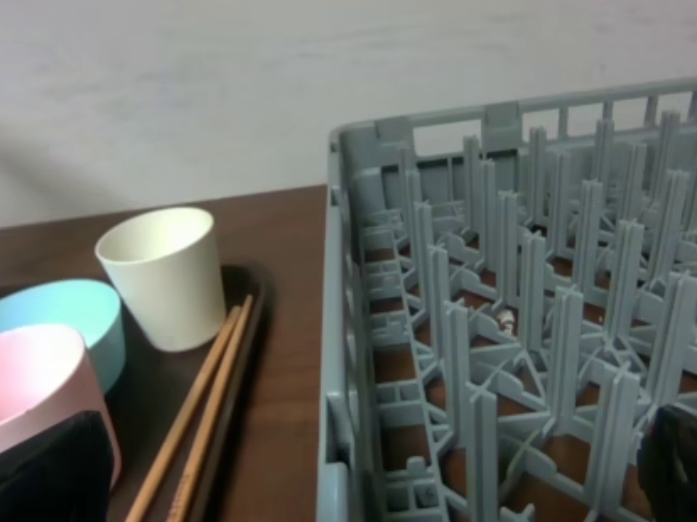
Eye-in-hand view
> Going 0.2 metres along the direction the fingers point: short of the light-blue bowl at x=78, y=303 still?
Yes.
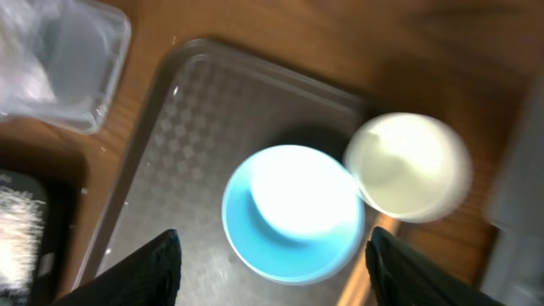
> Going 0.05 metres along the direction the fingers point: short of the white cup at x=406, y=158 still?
Yes.
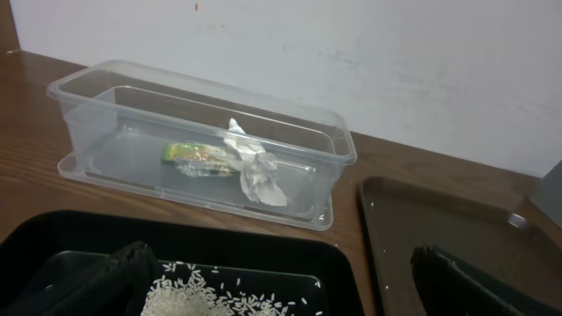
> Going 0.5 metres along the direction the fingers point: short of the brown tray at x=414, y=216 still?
No.
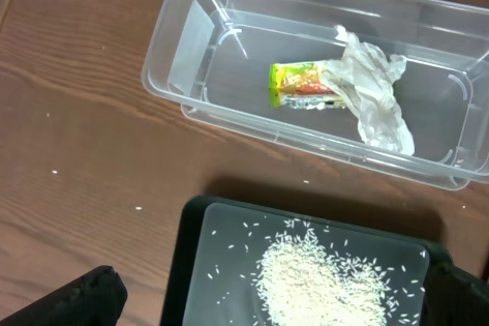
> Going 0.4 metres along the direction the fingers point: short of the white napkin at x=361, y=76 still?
No.
